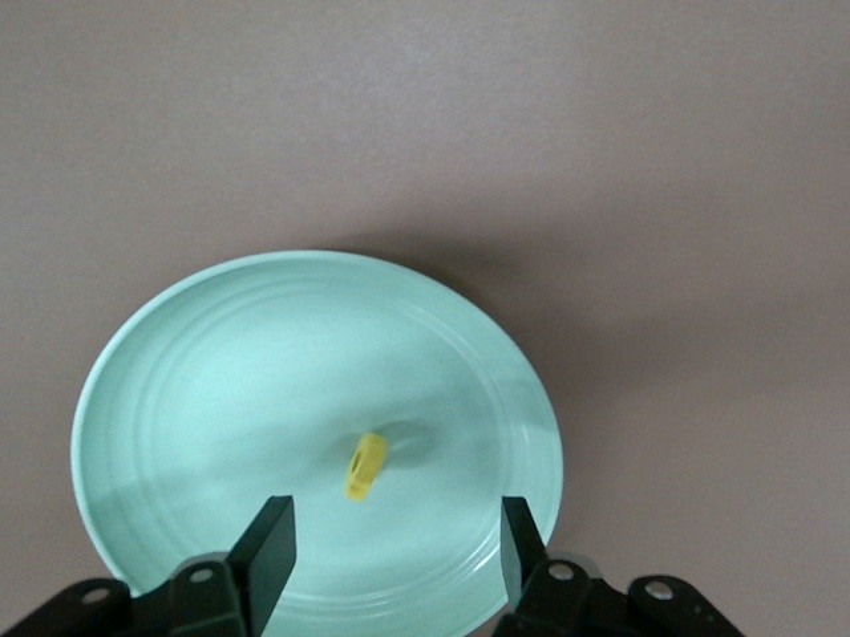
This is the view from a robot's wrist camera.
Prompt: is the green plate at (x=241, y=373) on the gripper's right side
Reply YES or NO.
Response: NO

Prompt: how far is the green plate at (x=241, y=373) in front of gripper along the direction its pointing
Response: 55 mm

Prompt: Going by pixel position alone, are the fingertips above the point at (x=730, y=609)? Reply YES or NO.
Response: YES

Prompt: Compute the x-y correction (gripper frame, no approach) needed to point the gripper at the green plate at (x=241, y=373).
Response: 69 mm to the left and 37 mm up

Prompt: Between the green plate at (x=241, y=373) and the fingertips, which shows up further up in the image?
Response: the green plate at (x=241, y=373)

